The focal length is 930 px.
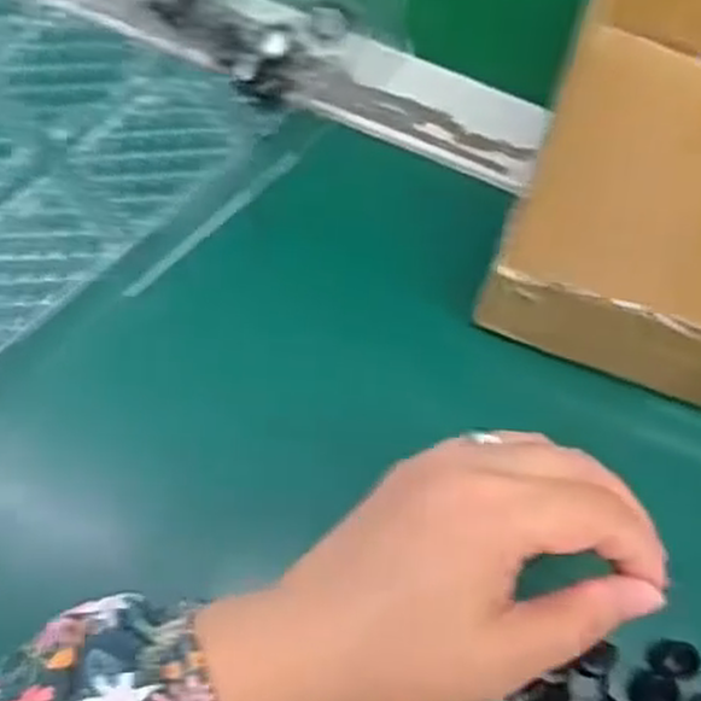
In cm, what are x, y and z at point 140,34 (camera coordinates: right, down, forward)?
(-9.2, -13.6, 43.1)

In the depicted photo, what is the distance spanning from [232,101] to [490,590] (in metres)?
0.257

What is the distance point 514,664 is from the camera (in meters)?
0.253

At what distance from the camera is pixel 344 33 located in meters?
0.430

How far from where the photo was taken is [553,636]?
0.260m

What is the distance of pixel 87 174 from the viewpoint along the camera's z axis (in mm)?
410

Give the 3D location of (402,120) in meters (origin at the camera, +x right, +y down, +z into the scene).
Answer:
(0.023, -0.099, 0.428)

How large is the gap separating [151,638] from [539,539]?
11.6cm

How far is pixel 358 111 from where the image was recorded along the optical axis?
0.428 metres

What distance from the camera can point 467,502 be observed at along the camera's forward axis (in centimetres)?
24.0

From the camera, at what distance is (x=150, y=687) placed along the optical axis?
9.95 inches

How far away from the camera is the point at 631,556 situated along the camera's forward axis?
0.270 metres

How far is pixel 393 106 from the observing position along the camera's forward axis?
16.88 inches

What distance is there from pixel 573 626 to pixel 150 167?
264mm

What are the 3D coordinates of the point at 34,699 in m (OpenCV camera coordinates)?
(-0.094, 0.103, 0.263)

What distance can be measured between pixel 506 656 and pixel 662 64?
0.935 ft
